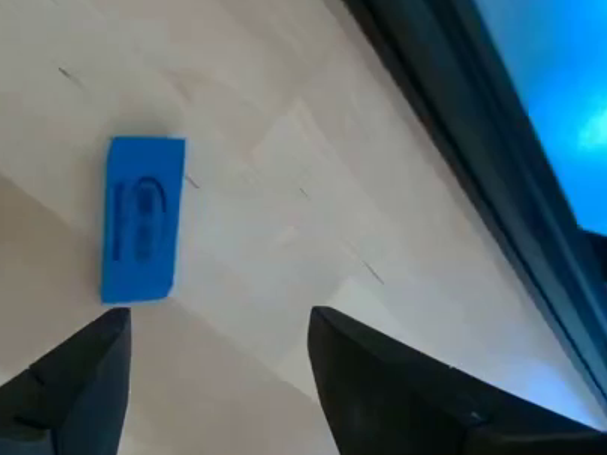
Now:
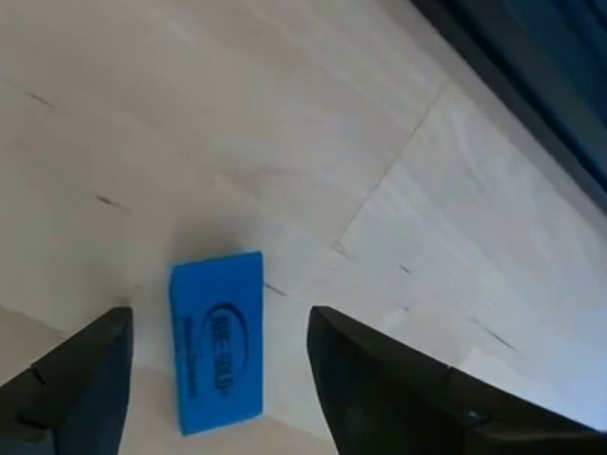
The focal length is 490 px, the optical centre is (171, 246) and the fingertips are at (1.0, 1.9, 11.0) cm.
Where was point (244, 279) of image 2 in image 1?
[169, 161]
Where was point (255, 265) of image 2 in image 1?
[178, 151]
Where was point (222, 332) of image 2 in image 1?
[146, 205]
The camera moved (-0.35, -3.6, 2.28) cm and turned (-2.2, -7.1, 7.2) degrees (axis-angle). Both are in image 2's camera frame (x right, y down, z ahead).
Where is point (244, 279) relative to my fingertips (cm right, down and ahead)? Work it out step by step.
In image 1: (169, 161)
Lens distortion: small
Without the rotation = (169, 161) rotated by (2.2, 7.1, -7.2) degrees = (218, 138)
Shift in y = 138 − 279 = -141 px
Pixels from centre = 138 − 246 = -108 px
Depth = (focal length × move down − pixels from centre × move ahead) ÷ shift = (490 × (-3.6) − (-108) × 2.28) ÷ (-141) = (-1764 − (-246.24)) ÷ (-141) = -1517.76 ÷ (-141) = 10.8 cm
Right of the camera = (x − centre x) × depth ÷ focal length = (244 − 171) × 10.8 ÷ 490 = 1.6 cm
Down from the camera = (y − centre y) × depth ÷ focal length = (279 − 246) × 10.8 ÷ 490 = 0.7 cm
From the fingertips = (right, down, depth) − fingertips = (1.6, 0.7, 10.8) − (1.0, 1.9, 11.0) = (0.6, -1.2, -0.2) cm
Would closing now pinch that exact spot? maybe
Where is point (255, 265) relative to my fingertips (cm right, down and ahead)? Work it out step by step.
In image 1: (178, 151)
Lens distortion: small
Without the rotation = (178, 151) rotated by (2.2, 7.1, -7.2) degrees = (226, 127)
Shift in y = 127 − 265 = -138 px
Pixels from centre = 127 − 246 = -119 px
Depth = (focal length × move down − pixels from centre × move ahead) ÷ shift = (490 × (-3.6) − (-119) × 2.28) ÷ (-138) = (-1764 − (-271.32)) ÷ (-138) = -1492.68 ÷ (-138) = 10.8 cm
Right of the camera = (x − centre x) × depth ÷ focal length = (255 − 171) × 10.8 ÷ 490 = 1.9 cm
Down from the camera = (y − centre y) × depth ÷ focal length = (265 − 246) × 10.8 ÷ 490 = 0.4 cm
From the fingertips = (right, down, depth) − fingertips = (1.9, 0.4, 10.8) − (1.0, 1.9, 11.0) = (0.9, -1.5, -0.2) cm
Would closing now pinch that exact spot? maybe
